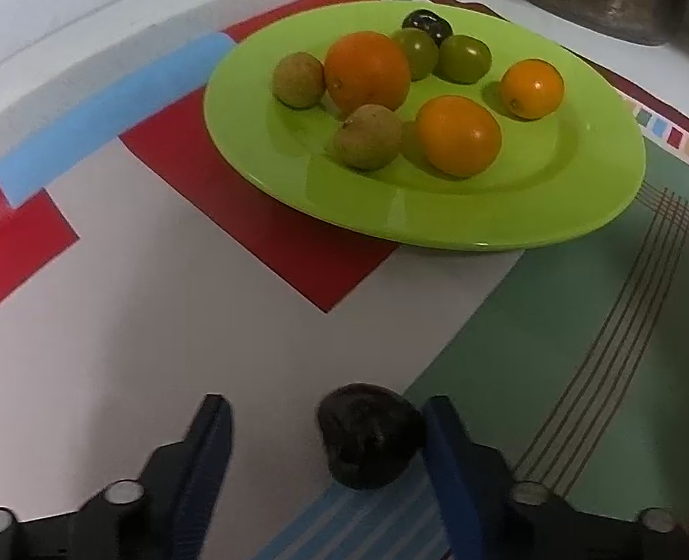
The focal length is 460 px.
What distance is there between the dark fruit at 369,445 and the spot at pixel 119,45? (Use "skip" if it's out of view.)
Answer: 9.3 in
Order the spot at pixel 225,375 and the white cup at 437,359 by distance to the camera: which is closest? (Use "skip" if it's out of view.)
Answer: skip
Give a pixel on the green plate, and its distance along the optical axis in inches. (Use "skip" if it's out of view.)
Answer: 571,208, 6.4 in
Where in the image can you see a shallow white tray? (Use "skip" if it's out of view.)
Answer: skip
